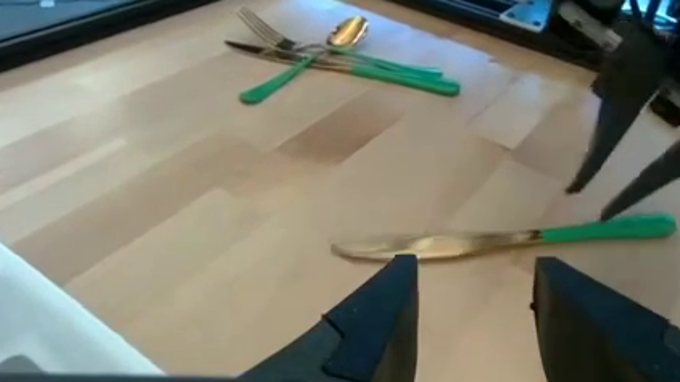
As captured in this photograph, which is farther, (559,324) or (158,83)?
(158,83)

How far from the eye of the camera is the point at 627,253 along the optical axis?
0.314 meters

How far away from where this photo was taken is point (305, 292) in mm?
292

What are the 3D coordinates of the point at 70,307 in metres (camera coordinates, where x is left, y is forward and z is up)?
(0.106, 0.223, -0.046)

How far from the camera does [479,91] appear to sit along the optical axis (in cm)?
47.1

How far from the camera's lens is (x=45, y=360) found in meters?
0.256

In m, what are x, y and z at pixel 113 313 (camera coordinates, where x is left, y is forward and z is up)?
(0.113, 0.282, -0.062)

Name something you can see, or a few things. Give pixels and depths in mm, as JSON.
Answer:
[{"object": "knife", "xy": [505, 236], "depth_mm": 323}]

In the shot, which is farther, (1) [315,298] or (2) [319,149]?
(2) [319,149]

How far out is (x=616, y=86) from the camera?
0.830 ft

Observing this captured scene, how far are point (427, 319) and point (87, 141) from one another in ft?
0.906

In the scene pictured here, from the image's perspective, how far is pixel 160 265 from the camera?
307 mm

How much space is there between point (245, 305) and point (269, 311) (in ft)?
0.045

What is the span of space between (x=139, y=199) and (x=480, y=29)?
40.5 cm

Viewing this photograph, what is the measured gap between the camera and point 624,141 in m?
0.412

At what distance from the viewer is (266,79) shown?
0.475m

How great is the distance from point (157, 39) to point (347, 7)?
213 millimetres

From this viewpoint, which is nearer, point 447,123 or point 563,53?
point 447,123
